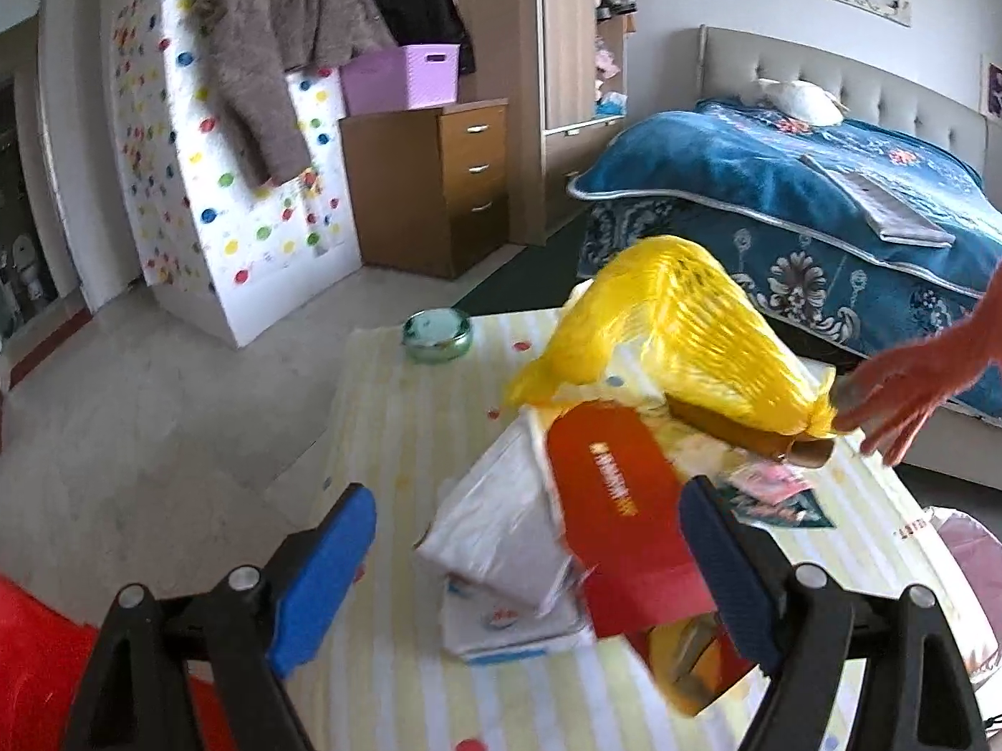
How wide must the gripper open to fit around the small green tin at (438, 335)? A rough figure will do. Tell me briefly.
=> About 7 centimeters.
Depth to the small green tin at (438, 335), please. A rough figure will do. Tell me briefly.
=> Approximately 40 centimeters.
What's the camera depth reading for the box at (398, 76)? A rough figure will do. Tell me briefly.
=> The camera is 111 centimeters from the box at (398, 76).
